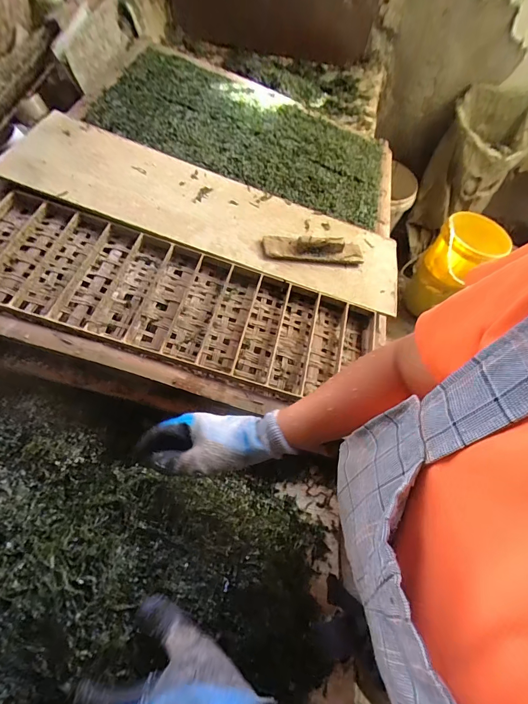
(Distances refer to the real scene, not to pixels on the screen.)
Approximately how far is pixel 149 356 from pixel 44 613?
1.097 feet

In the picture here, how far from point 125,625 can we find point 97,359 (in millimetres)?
339

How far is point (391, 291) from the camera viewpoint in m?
0.75

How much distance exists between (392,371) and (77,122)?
794 millimetres

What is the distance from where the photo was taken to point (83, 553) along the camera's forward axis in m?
0.42

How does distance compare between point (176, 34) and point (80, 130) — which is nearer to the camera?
point (80, 130)

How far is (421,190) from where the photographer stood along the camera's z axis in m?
1.61

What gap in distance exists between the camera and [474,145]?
1.54 metres

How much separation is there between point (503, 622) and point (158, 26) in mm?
1591

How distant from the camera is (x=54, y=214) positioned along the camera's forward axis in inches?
25.46

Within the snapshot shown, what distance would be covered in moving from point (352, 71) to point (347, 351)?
117.7 cm

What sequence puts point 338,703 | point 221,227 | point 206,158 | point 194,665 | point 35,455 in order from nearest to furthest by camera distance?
point 194,665, point 338,703, point 35,455, point 221,227, point 206,158

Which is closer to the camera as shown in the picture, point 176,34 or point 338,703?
point 338,703

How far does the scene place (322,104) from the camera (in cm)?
115.8

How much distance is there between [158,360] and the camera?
0.56 metres

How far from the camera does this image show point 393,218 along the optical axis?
1.64 meters

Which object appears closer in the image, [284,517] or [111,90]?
[284,517]

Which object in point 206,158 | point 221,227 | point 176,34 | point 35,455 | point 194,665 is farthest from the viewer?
point 176,34

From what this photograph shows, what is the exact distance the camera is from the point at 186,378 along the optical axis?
555 mm

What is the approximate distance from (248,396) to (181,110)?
2.324 feet

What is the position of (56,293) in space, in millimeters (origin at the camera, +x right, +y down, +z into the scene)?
(-347, -98, 592)

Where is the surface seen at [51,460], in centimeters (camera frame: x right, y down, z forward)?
(-33.3, 17.0, 55.4)

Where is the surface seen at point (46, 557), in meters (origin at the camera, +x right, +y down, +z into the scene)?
(-0.256, 0.242, 0.417)
